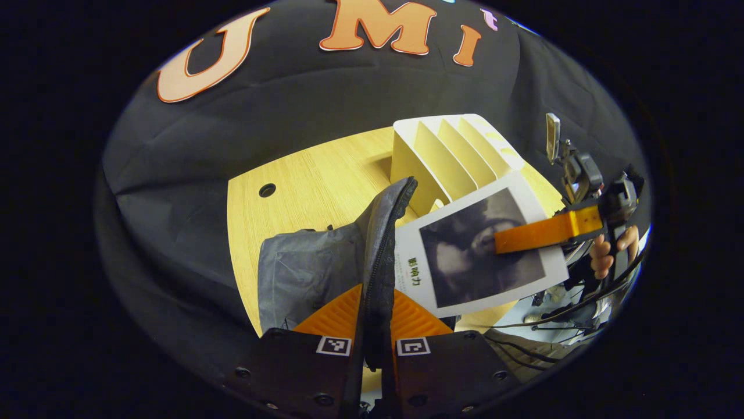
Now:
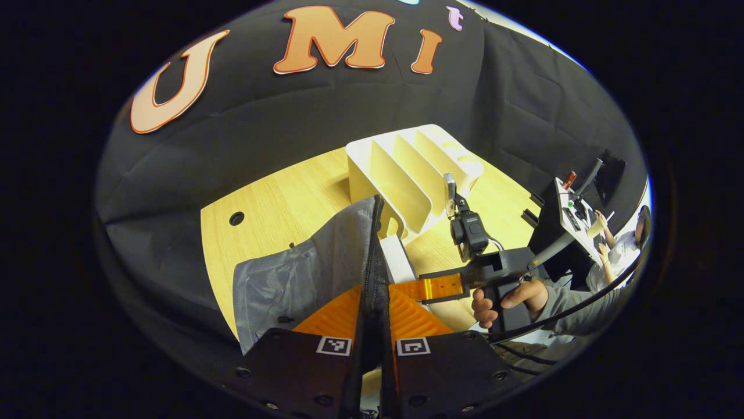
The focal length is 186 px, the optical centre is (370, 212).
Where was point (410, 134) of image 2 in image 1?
[455, 120]
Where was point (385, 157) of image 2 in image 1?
[432, 139]
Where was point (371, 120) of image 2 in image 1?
[412, 105]
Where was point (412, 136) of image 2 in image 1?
[457, 122]
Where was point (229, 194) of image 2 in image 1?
[261, 166]
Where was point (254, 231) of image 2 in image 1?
[285, 204]
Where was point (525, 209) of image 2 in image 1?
[557, 210]
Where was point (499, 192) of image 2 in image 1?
[532, 189]
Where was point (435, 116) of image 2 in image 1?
[474, 108]
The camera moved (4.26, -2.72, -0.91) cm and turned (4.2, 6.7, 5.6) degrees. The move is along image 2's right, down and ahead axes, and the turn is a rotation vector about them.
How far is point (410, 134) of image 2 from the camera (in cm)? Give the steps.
Same point in image 1: (455, 120)
Lens distortion: too large to triangulate
Depth ≈ 48.2 cm
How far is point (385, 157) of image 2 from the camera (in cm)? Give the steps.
Same point in image 1: (432, 139)
Lens distortion: too large to triangulate
Depth ≈ 42.0 cm
